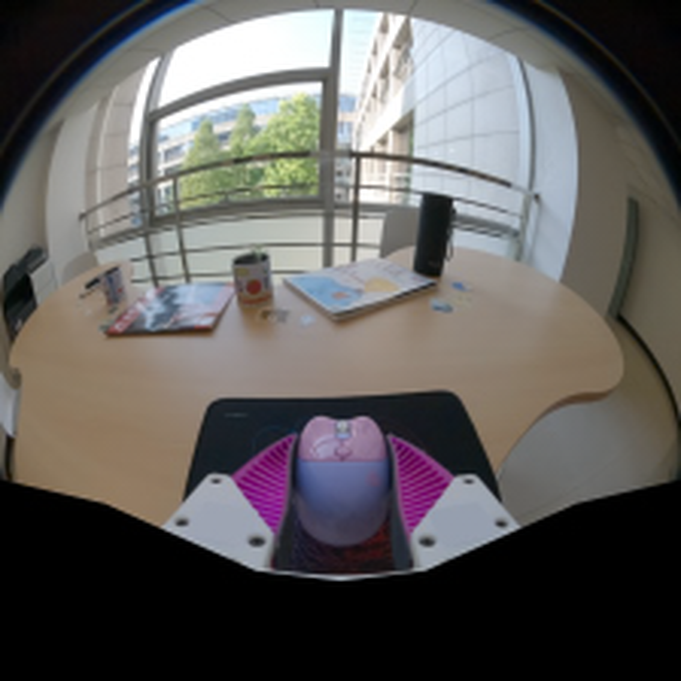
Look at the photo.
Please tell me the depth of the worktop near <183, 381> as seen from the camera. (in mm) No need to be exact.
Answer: 306
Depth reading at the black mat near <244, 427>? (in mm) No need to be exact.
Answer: 256
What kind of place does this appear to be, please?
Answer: An office-like room with large windows
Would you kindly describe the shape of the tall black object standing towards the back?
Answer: It is an upright cylinder.
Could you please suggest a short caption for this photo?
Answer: Gripper holding a two-tone computer mouse
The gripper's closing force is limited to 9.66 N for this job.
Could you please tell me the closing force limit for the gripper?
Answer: The closing force limit is 9.66 N.
